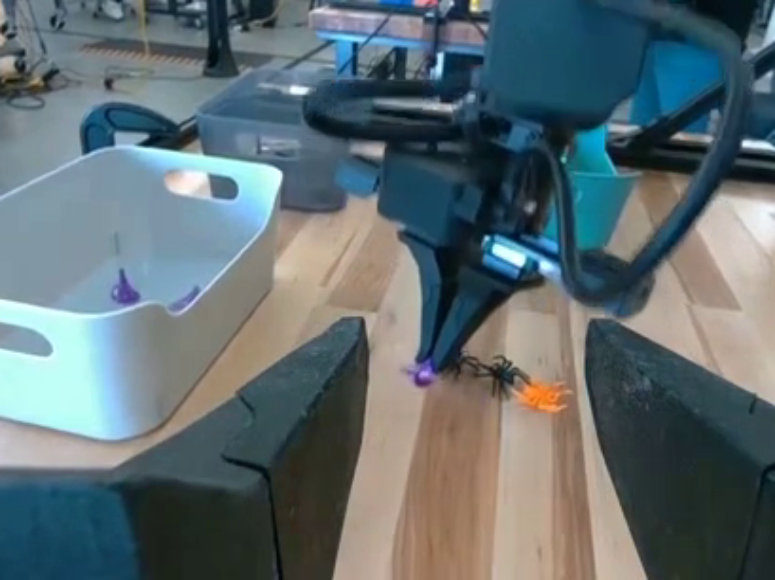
1. For a narrow frame that holds only half the photo, right or left, which half should go in so the white bin at 101,285 is included?
Left.
2. Scanning the camera image from right to left, does the orange trinket show up later than the gripper?
No.
3. Would the orange trinket be on the right or left hand side of a person facing the camera head-on?
Left.
